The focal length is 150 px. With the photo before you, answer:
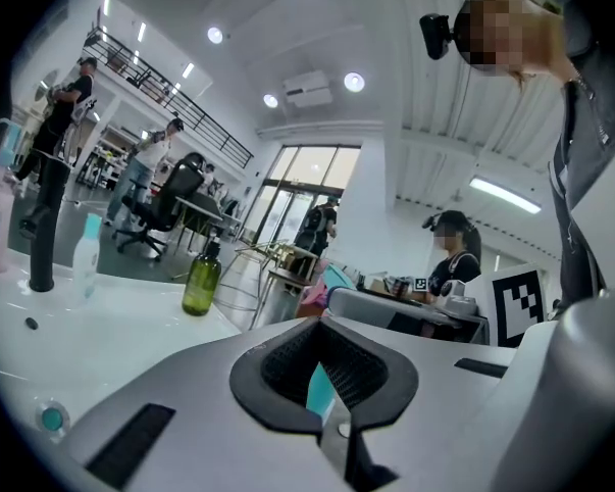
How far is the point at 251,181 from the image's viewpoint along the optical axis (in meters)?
5.63

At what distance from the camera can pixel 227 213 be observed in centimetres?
518.0

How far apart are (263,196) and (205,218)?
430.6 centimetres

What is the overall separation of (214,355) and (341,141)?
563.2cm

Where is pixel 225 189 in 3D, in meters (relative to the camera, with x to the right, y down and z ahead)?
(-3.273, -2.242, 5.570)

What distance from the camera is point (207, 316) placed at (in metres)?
0.27

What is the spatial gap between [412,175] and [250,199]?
513.6 cm

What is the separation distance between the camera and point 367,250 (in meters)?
3.23

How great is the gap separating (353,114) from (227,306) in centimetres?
546.1

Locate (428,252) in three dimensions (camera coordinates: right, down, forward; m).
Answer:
(2.496, 0.151, 2.667)

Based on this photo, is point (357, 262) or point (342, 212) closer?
point (357, 262)

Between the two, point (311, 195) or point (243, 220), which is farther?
point (243, 220)

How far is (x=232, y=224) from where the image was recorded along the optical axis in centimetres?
500.4

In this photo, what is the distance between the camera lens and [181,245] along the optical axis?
192.2cm

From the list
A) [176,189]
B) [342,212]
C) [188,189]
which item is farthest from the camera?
[342,212]

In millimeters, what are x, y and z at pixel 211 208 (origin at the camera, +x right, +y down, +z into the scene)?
(-1057, -404, 1527)

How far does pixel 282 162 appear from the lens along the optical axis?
548.6 cm

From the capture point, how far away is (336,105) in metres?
3.65

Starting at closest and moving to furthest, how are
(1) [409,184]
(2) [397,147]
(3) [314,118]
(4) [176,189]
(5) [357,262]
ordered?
(4) [176,189]
(2) [397,147]
(1) [409,184]
(5) [357,262]
(3) [314,118]

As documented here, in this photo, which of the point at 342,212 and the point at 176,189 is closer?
the point at 176,189

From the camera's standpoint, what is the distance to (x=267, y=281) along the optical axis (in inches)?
50.89

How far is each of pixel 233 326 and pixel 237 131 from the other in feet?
23.30

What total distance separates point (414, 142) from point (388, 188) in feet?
3.80
